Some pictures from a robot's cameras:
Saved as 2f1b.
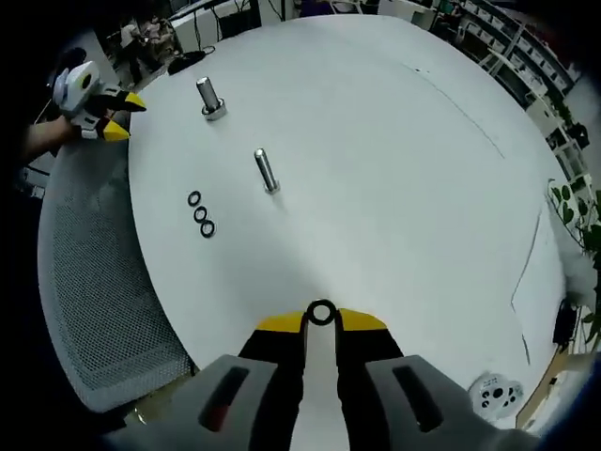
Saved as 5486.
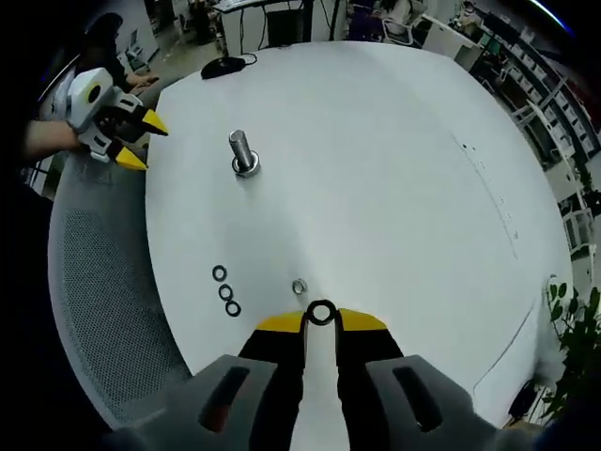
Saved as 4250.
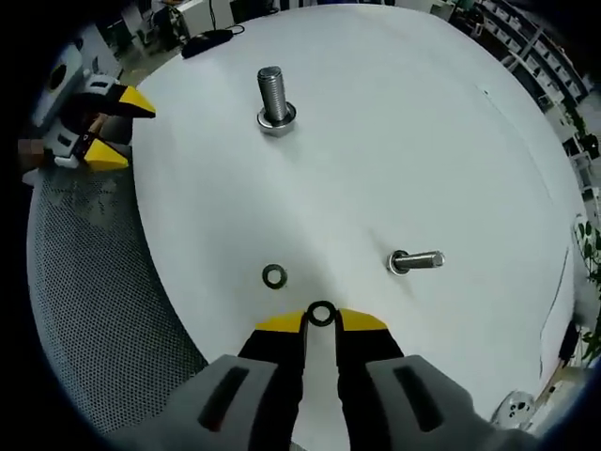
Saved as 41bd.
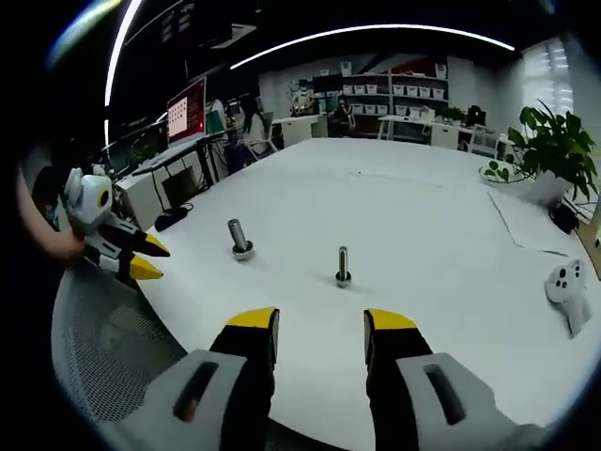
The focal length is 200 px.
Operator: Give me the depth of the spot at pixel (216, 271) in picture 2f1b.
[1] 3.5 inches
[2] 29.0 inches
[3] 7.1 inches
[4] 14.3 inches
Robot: [3]
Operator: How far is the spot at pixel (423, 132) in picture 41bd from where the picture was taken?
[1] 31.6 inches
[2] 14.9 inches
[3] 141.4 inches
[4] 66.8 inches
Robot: [3]
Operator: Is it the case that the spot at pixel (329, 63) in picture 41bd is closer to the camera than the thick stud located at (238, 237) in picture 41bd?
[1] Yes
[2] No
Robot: [2]
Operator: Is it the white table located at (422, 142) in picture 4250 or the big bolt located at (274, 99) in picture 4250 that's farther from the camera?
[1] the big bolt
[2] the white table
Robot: [2]
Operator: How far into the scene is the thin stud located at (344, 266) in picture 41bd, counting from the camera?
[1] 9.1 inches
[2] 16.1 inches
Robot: [1]
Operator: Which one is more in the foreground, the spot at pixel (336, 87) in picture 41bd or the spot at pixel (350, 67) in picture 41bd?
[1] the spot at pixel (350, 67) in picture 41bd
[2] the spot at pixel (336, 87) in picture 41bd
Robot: [2]
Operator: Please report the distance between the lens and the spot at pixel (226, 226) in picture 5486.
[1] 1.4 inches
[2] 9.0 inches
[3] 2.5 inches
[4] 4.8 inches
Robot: [2]
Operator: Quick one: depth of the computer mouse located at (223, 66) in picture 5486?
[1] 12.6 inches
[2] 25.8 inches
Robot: [1]
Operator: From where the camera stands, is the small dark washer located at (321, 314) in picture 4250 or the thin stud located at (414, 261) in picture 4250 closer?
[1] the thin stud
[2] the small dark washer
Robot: [1]
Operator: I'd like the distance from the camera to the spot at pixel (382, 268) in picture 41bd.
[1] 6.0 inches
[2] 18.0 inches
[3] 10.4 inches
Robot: [3]
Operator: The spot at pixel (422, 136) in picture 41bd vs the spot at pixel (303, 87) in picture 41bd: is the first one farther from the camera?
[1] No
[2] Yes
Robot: [1]
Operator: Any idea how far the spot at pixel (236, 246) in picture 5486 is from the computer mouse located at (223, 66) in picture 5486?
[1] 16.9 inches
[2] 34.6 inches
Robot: [1]
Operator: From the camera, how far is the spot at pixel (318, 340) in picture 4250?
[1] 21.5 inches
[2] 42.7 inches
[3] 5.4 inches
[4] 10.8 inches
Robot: [3]
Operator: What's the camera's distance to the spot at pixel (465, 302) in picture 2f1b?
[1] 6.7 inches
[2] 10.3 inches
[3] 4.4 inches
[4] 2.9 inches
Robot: [1]
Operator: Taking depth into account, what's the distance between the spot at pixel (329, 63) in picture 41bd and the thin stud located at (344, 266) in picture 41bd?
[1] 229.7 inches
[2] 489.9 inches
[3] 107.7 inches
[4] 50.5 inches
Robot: [1]
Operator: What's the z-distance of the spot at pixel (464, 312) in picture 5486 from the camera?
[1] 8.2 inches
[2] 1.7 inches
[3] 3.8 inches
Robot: [1]
